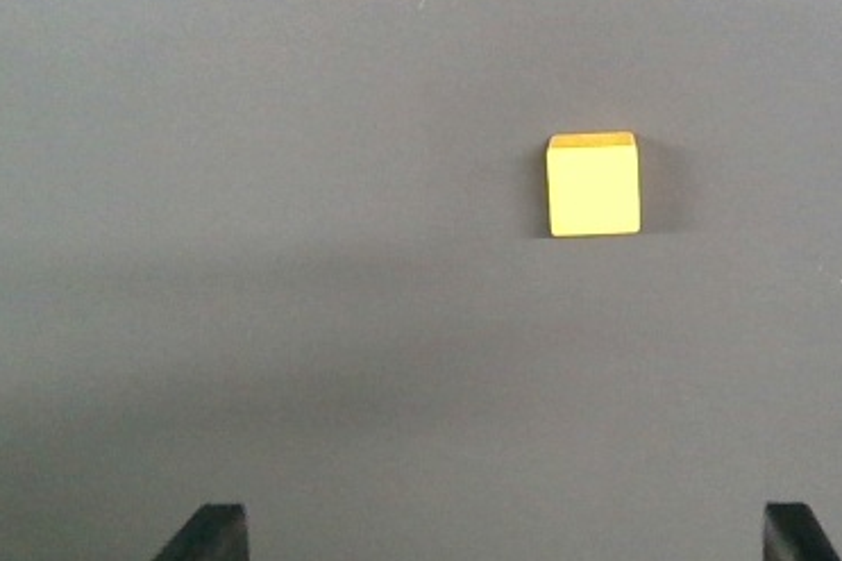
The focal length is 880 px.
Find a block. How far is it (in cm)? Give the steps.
Position in the image: (591, 182)
Opposite edges: (548, 187), (641, 182)
Size in the image = sqrt((641 - 548)^2 + (187 - 182)^2) = 93 px
True size: about 5.2 cm
Distance from the camera = focal length * true size / size in the image = 880 * 5.2 / 93 = 49.2 cm
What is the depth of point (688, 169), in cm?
53.7
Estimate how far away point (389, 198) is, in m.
0.550
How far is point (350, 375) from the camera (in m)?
0.581
